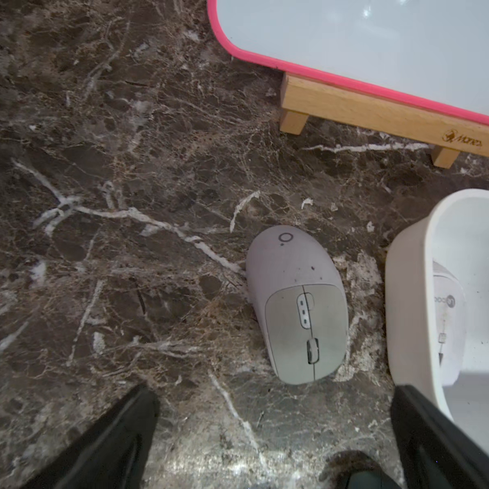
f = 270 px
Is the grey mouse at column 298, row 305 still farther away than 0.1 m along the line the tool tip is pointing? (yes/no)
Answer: No
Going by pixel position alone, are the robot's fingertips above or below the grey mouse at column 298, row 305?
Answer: Below
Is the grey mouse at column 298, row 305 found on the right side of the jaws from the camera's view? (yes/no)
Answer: Yes
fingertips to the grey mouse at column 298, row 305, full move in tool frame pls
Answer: Right: 0.016 m, down: 0.026 m, forward: 0.080 m
